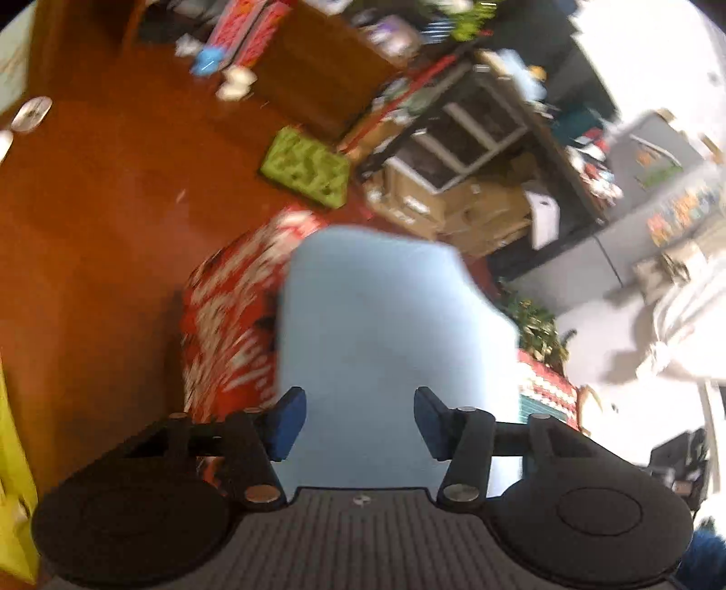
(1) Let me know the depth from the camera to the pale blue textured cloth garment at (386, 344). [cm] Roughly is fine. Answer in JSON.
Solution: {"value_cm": 20}
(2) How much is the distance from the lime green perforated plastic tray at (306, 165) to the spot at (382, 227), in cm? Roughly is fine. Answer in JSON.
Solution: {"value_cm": 40}
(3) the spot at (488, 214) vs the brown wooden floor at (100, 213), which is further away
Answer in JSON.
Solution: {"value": "spot at (488, 214)"}
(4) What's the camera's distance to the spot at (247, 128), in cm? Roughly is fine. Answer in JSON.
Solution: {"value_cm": 106}
